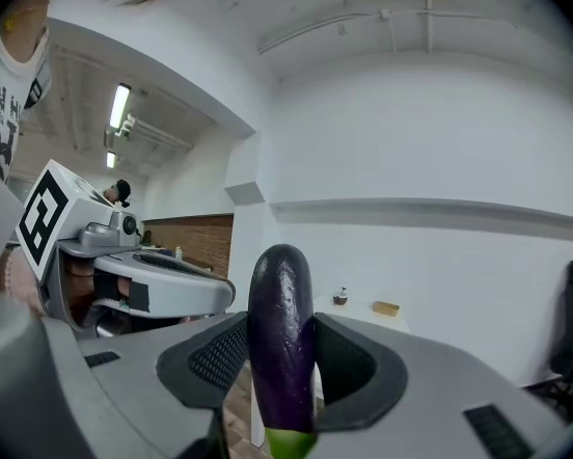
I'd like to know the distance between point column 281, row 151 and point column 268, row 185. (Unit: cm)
approx 36.0cm
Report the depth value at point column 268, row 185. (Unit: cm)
Close to 137.5cm.
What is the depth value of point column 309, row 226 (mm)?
1328mm.
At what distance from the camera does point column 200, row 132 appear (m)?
I'd say 2.621m.
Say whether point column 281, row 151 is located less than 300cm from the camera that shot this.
yes
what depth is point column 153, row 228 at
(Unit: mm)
Looks like 3815mm.
